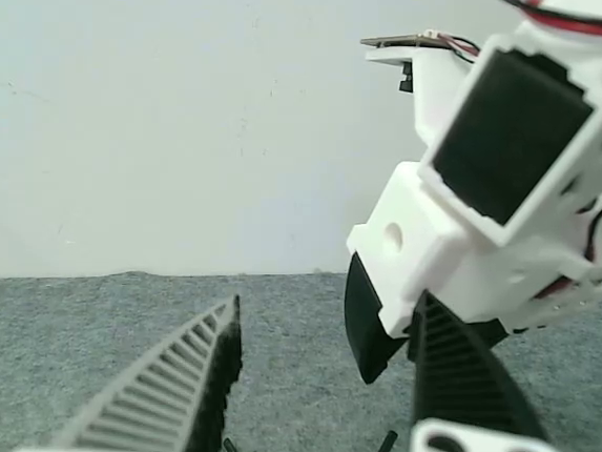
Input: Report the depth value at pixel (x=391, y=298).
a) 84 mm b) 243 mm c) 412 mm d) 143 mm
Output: d)
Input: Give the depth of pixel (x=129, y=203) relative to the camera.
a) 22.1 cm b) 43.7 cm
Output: b)
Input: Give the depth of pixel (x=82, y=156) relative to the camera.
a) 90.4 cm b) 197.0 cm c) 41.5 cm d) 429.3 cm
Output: c)
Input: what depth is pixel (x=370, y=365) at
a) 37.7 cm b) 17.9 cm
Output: b)
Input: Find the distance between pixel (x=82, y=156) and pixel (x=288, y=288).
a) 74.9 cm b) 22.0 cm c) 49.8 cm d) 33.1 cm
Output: b)
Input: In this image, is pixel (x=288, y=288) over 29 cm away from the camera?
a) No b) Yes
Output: b)
